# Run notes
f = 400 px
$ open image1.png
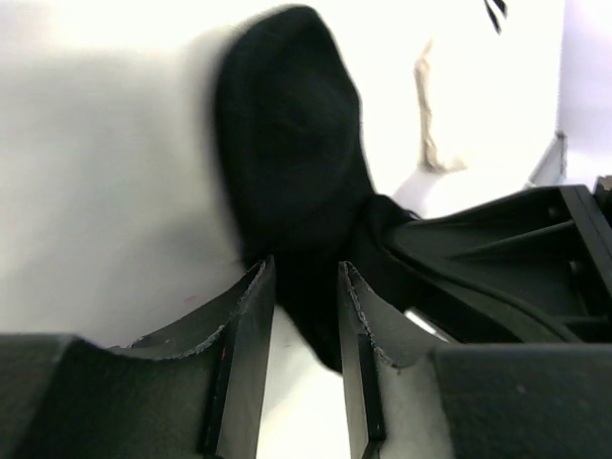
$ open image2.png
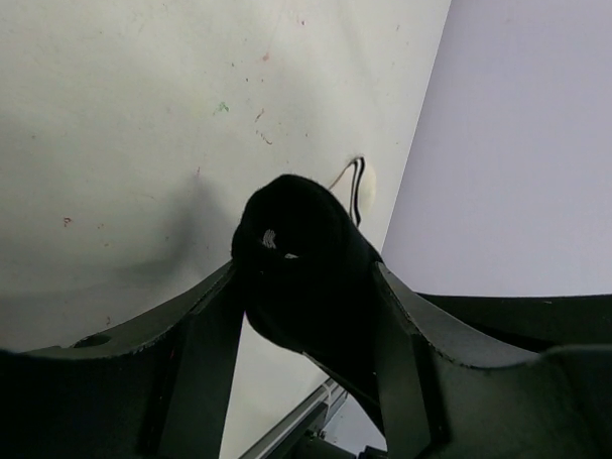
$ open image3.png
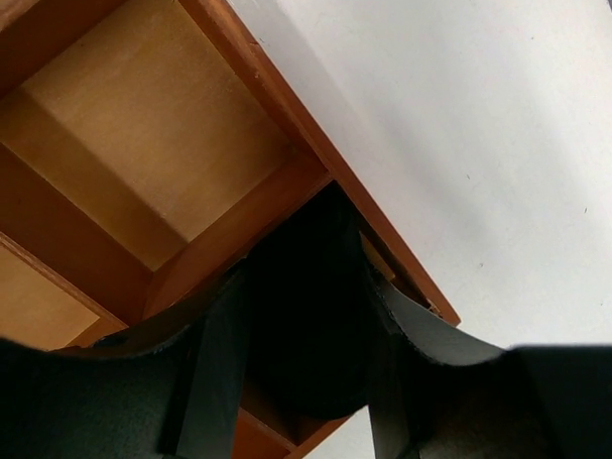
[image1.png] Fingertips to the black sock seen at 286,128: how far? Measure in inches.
2 inches

